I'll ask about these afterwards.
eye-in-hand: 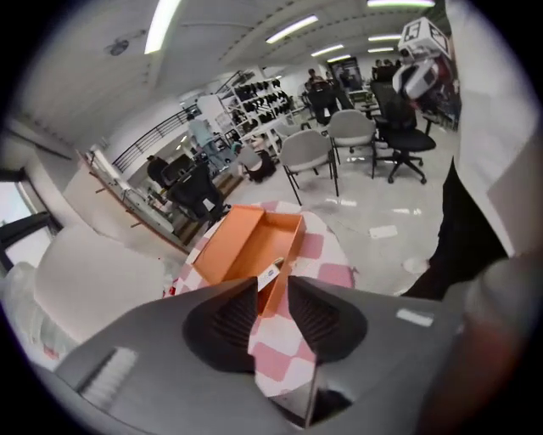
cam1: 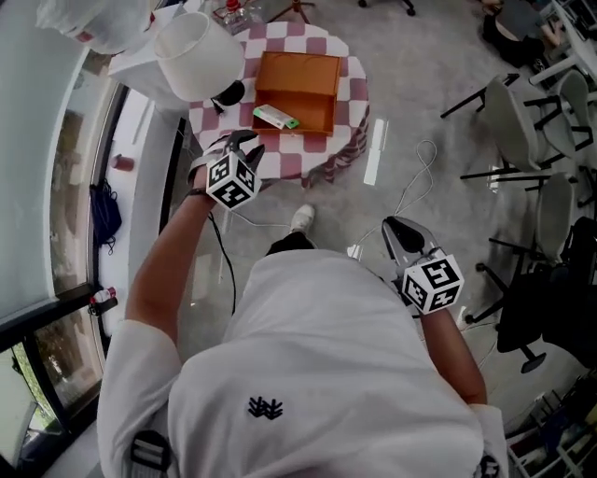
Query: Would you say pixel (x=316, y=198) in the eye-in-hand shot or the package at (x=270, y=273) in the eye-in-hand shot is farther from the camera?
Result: pixel (x=316, y=198) in the eye-in-hand shot
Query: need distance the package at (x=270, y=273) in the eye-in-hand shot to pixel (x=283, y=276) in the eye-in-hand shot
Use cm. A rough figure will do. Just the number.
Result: 3
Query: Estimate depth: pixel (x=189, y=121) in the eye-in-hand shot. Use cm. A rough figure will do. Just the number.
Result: 209
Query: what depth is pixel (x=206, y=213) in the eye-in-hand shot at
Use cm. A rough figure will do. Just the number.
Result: 143
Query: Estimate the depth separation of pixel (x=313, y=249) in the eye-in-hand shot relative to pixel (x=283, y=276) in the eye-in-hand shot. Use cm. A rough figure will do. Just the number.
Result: 5
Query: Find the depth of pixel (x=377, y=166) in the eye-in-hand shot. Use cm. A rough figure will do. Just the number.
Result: 127
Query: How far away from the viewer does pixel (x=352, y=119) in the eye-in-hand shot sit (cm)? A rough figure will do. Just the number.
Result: 82
